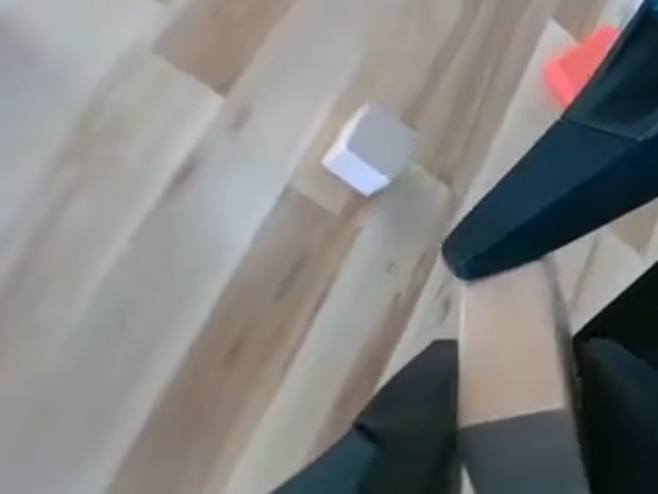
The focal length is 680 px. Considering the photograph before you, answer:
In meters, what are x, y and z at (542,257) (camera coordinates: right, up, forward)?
(0.038, -0.002, 0.116)

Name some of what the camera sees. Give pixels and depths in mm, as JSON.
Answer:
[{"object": "plain cube", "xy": [369, 153], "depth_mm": 321}, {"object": "plain light-wood bar", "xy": [517, 424], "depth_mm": 82}]

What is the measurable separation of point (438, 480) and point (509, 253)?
5.5cm

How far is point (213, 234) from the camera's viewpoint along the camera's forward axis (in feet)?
1.05

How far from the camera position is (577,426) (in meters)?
0.09

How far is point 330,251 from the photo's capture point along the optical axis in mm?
338

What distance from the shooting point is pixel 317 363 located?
326 millimetres

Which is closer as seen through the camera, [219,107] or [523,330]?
[523,330]

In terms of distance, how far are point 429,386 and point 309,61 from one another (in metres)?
0.29

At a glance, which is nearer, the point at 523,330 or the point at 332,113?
the point at 523,330

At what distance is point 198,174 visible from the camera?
1.063 feet

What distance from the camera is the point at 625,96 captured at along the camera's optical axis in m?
0.12

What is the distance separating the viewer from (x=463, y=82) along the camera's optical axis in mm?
382

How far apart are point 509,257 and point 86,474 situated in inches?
9.11

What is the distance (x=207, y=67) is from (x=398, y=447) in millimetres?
292

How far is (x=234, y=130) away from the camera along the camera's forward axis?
333mm

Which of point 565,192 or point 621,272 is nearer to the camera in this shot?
point 565,192

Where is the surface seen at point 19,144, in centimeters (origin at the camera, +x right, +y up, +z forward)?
(-12.3, 4.1, 30.3)
